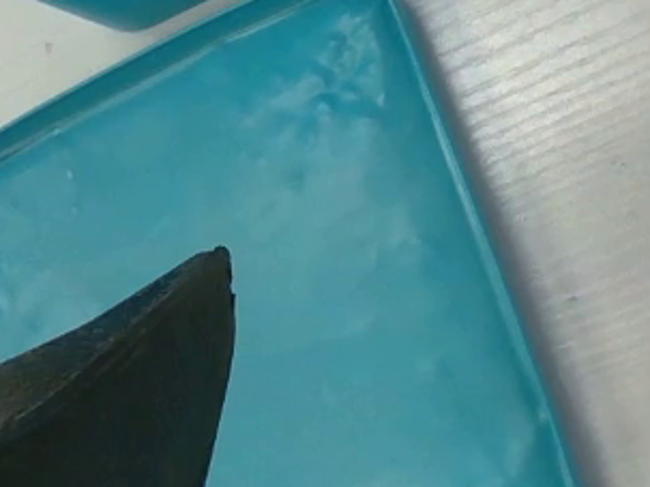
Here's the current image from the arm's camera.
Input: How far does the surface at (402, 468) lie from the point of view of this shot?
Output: approximately 0.241 m
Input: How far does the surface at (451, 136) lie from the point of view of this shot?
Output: approximately 0.238 m
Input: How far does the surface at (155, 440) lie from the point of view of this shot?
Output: approximately 0.114 m
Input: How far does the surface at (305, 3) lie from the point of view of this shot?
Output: approximately 0.261 m
